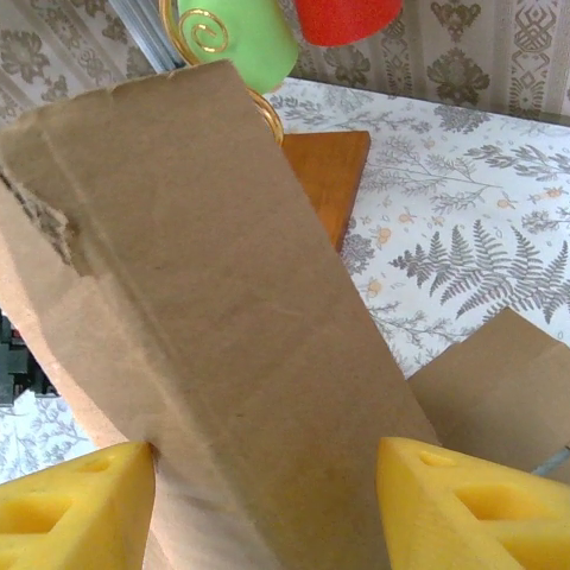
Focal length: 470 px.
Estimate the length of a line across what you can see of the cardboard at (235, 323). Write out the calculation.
Actual size: about 7.3 cm
Edges: (76, 414), (341, 263)
Apparent size = sqrt((341 - 76)^2 + (414 - 263)^2) = 305 px
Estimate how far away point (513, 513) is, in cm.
7.0
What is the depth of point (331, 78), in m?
0.61
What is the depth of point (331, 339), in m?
0.11
